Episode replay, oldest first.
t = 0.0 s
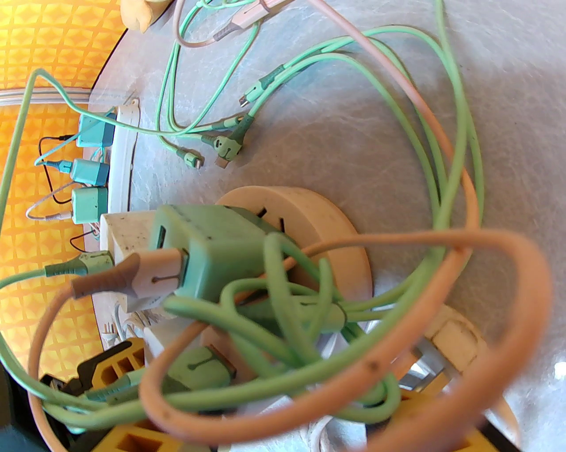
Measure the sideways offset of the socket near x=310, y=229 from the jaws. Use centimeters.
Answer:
right: 0.8
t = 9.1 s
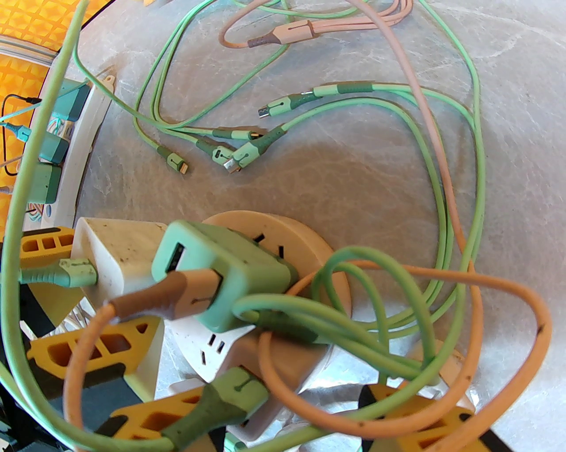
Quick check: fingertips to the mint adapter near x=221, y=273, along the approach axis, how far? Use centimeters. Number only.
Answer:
1.7
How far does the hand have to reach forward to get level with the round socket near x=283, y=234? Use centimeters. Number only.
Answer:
6.2
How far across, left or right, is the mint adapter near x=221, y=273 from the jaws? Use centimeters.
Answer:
left: 2.1
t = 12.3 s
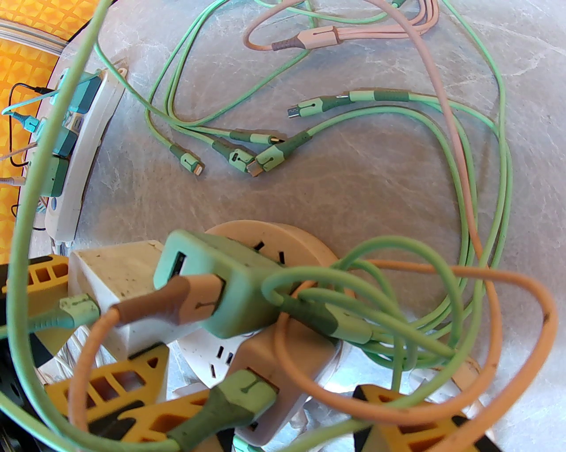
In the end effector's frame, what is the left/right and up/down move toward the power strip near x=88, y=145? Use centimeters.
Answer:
left: 20.0, then up: 6.3
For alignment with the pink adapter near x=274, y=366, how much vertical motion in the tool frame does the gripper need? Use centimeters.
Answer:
up: 1.4
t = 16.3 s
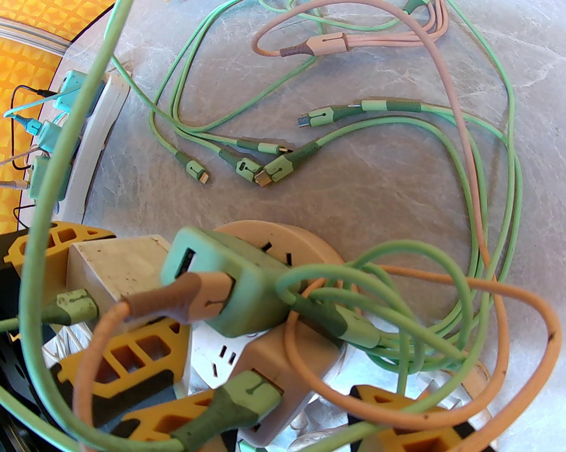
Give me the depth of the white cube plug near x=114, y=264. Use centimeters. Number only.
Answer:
10.7
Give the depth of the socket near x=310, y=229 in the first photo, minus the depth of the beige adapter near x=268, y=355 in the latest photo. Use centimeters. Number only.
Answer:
3.4
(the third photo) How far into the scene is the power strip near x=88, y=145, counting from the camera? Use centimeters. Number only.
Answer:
23.7
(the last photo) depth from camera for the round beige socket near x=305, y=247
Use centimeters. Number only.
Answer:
13.2
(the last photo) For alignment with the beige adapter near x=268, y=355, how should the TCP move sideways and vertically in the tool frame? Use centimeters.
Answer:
left: 0.7, then up: 1.6
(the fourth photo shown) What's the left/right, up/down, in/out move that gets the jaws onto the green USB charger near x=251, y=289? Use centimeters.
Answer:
left: 1.2, then up: 3.3, then forward: 1.2
